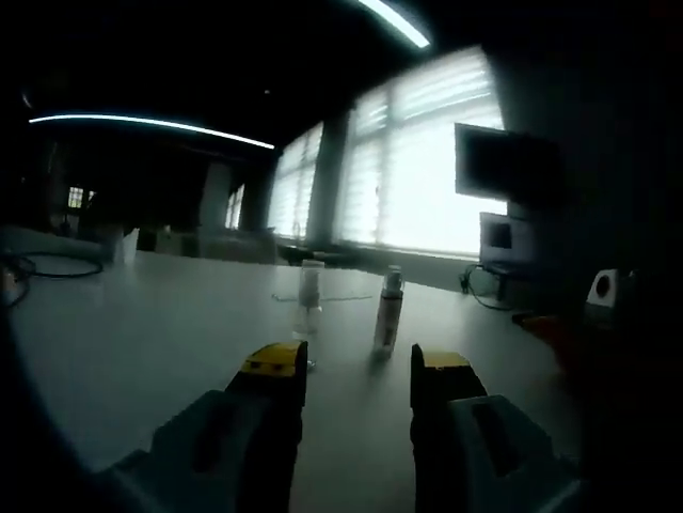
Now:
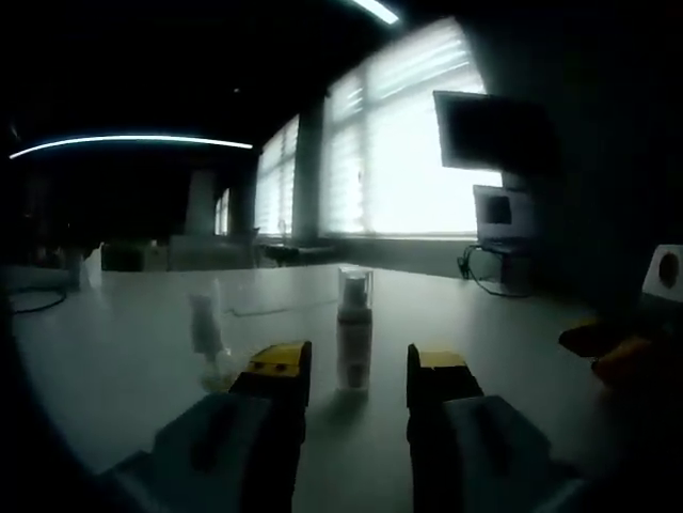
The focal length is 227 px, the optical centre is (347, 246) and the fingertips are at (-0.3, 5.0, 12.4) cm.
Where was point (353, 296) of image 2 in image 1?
[394, 283]
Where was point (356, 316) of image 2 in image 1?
[397, 294]
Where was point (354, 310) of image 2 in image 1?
[394, 291]
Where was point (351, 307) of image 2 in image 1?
[392, 289]
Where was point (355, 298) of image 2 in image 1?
[394, 283]
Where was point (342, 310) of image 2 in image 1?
[385, 290]
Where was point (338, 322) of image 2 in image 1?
[381, 299]
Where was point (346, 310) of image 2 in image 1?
[388, 290]
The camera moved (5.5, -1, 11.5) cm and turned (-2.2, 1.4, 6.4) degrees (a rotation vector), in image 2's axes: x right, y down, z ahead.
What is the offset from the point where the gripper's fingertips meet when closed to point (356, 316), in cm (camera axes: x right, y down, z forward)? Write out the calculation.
In image 1: (397, 294)
Lens distortion: small
Corrected for the turn = (397, 294) rotated by (2.2, -1.4, -6.4) degrees = (395, 279)
Shift in x = 395 − 356 = 39 px
Pixels from centre = 395 − 347 = 48 px
Depth = (focal length × move right − pixels from centre × move ahead) ÷ shift = (227 × 5.5 − 48 × 11.5) ÷ 39 = (1248.5 − 552) ÷ 39 = 696.5 ÷ 39 = 17.9 cm
Right of the camera ≈ 0.8 cm
Down from the camera ≈ 5.8 cm
From the fingertips = (right, down, depth) − fingertips = (0.8, 5.8, 17.9) − (-0.3, 5.0, 12.4) = (1.1, 0.8, 5.5) cm
Would closing now pinch that exact spot? no
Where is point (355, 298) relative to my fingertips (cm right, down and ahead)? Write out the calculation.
In image 1: (394, 283)
Lens distortion: too large to triangulate
Depth ≈ 17.5 cm
Right of the camera = (x − centre x) × depth ÷ focal length = (355 − 347) × 17.5 ÷ 227 = 0.6 cm
Down from the camera = (y − centre y) × depth ÷ focal length = (298 − 246) × 17.5 ÷ 227 = 4.0 cm
From the fingertips = (right, down, depth) − fingertips = (0.6, 4.0, 17.5) − (-0.3, 5.0, 12.4) = (0.9, -1.0, 5.1) cm
Would closing now pinch that exact spot? no
